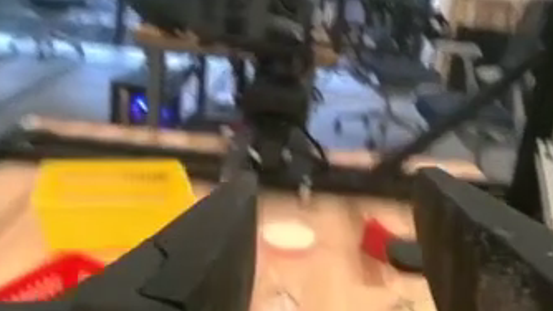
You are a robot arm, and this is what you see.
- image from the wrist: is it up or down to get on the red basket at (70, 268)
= down
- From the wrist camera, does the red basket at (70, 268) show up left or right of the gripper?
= left
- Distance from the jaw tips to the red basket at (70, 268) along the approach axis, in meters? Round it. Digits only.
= 0.26
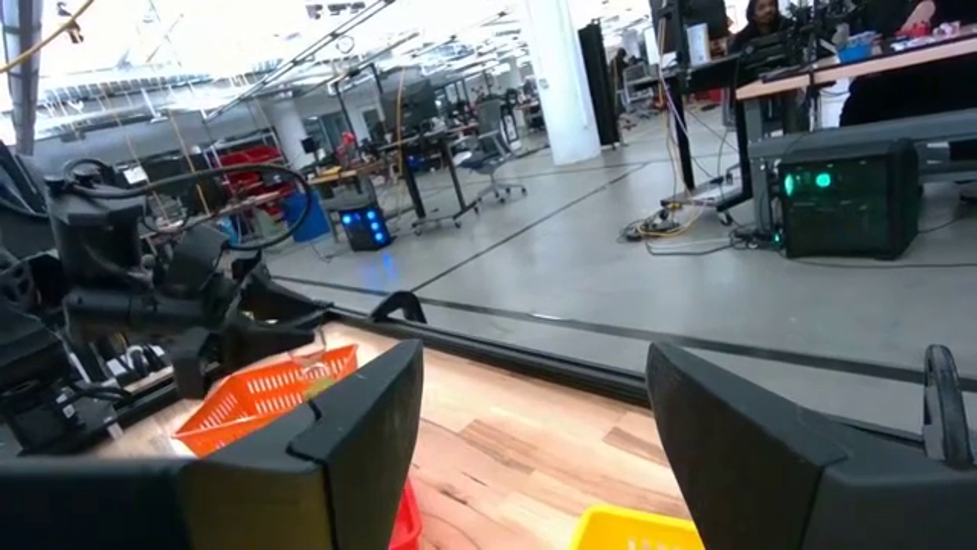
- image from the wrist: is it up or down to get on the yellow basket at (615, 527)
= down
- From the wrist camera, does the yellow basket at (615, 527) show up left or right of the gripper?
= right
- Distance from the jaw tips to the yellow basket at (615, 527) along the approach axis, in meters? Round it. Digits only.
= 0.08
